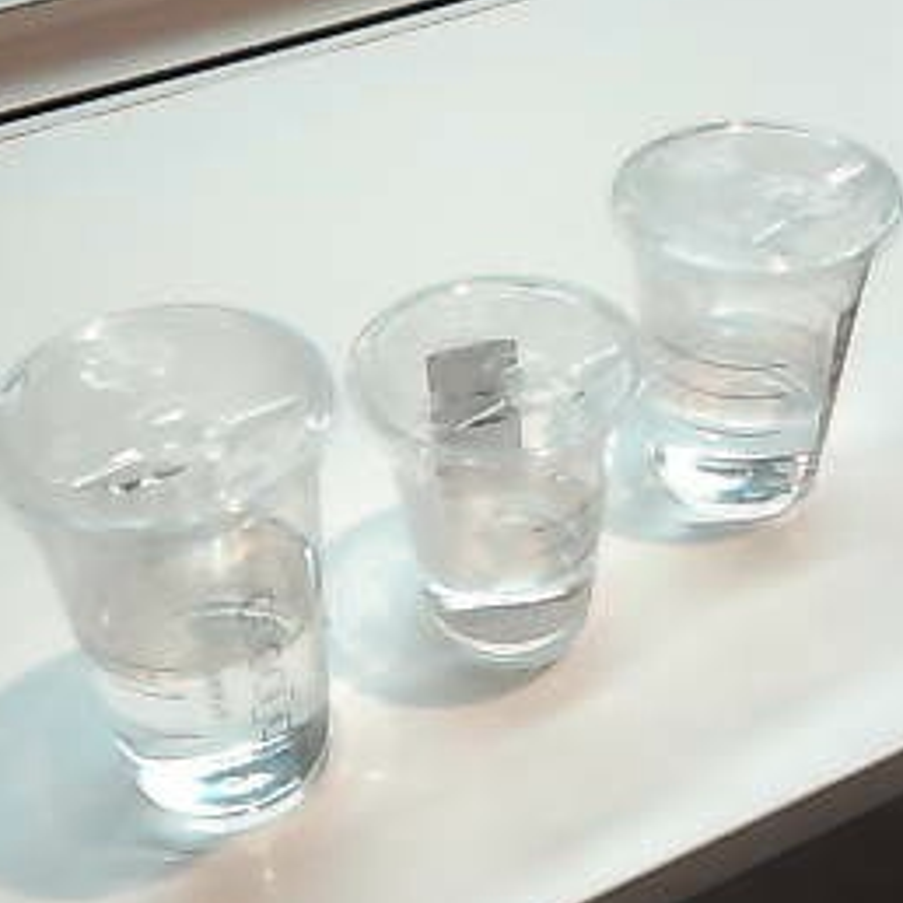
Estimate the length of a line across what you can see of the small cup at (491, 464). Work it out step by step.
Physical size ≈ 12.7 cm
Edge pixels: (491, 278), (491, 659)
Apparent size = 659 − 278 = 381 px
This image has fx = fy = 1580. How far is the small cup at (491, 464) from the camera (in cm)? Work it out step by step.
Depth = focal length × physical size ÷ apparent size = 1580 × 12.7 ÷ 381 = 52.7 cm
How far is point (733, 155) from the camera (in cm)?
54.8
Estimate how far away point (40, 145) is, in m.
0.831
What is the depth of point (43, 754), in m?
0.525
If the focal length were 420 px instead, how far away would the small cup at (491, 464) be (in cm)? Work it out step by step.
Depth = focal length × physical size ÷ apparent size = 420 × 12.7 ÷ 381 = 14.0 cm
